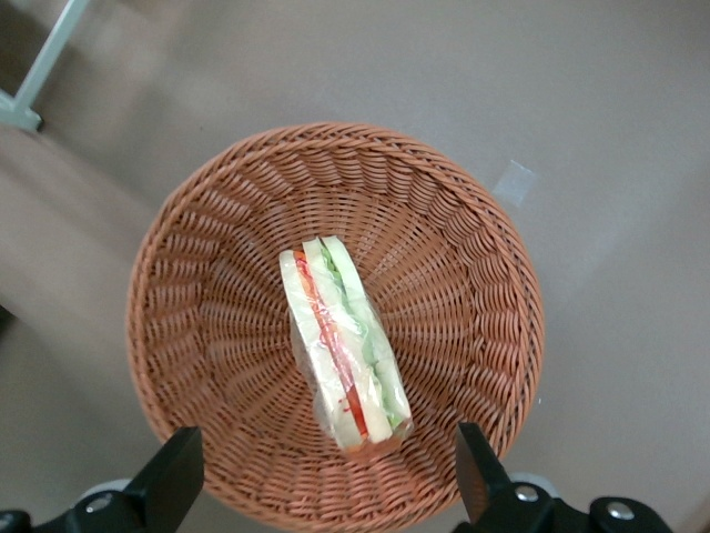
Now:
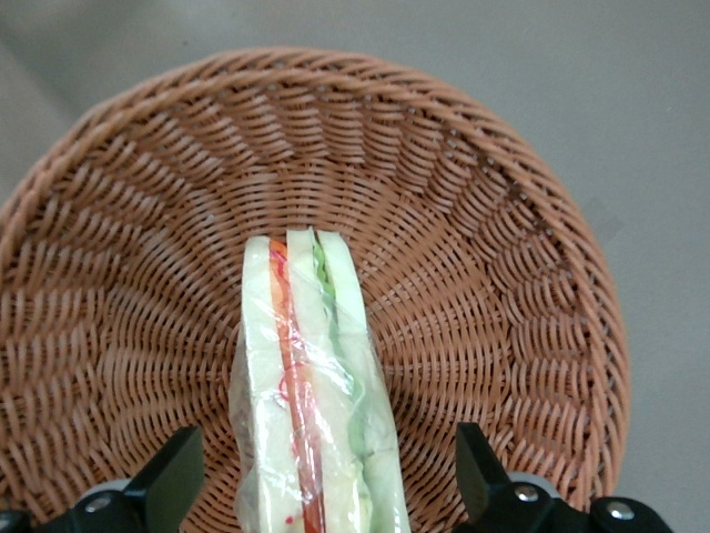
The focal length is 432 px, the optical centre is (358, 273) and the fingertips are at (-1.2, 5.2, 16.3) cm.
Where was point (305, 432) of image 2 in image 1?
[338, 358]
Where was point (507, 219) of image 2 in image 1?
[460, 219]
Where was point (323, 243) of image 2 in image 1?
[327, 245]
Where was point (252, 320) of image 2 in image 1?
[295, 305]
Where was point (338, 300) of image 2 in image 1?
[344, 280]
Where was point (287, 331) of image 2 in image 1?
[317, 306]
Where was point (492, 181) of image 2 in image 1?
[446, 196]
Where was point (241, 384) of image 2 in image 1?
[299, 344]
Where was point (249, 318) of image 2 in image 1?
[293, 304]
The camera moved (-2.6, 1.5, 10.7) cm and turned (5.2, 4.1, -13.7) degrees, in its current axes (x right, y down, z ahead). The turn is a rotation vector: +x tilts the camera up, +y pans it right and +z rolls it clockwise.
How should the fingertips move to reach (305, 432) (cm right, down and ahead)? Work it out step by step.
Same point in image 1: (338, 358)
Lens distortion: small
Without the rotation = (338, 358) rotated by (-5.2, -4.1, 13.7) degrees = (281, 389)
Disparity in y = 389 − 432 = -43 px
Pixels from centre = 389 − 273 = 116 px
Depth = (focal length × move down − pixels from centre × move ahead) ÷ disparity = (432 × 1.5 − 116 × 10.7) ÷ (-43) = (648 − 1241.2) ÷ (-43) = -593.2 ÷ (-43) = 13.8 cm
Right of the camera = (x − centre x) × depth ÷ focal length = (305 − 358) × 13.8 ÷ 432 = -1.7 cm
Down from the camera = (y − centre y) × depth ÷ focal length = (432 − 273) × 13.8 ÷ 432 = 5.1 cm
Offset = (right, down, depth) − fingertips = (-1.7, 5.1, 13.8) − (-1.2, 5.2, 16.3) = (-0.5, -0.1, -2.5) cm
Between the fingers? yes
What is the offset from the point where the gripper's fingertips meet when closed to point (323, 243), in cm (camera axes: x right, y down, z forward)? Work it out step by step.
Same point in image 1: (327, 245)
Lens distortion: small
Without the rotation = (327, 245) rotated by (-5.2, -4.1, 13.7) degrees = (299, 274)
Disparity in y = 274 − 243 = 31 px
Pixels from centre = 274 − 273 = 1 px
Depth = (focal length × move down − pixels from centre × move ahead) ÷ disparity = (432 × 1.5 − 1 × 10.7) ÷ 31 = (648 − 10.7) ÷ 31 = 637.3 ÷ 31 = 20.6 cm
Right of the camera = (x − centre x) × depth ÷ focal length = (323 − 358) × 20.6 ÷ 432 = -1.7 cm
Down from the camera = (y − centre y) × depth ÷ focal length = (243 − 273) × 20.6 ÷ 432 = -1.4 cm
Offset = (right, down, depth) − fingertips = (-1.7, -1.4, 20.6) − (-1.2, 5.2, 16.3) = (-0.5, -6.6, 4.3) cm
Between the fingers? no
